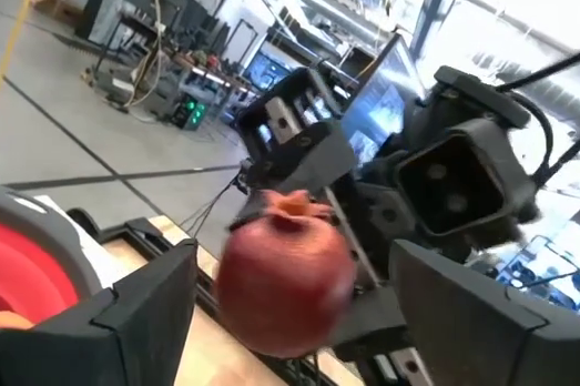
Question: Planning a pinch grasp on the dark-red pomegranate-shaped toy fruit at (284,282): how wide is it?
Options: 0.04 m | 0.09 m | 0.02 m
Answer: 0.04 m

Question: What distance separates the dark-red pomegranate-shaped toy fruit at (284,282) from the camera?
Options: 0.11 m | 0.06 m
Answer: 0.11 m

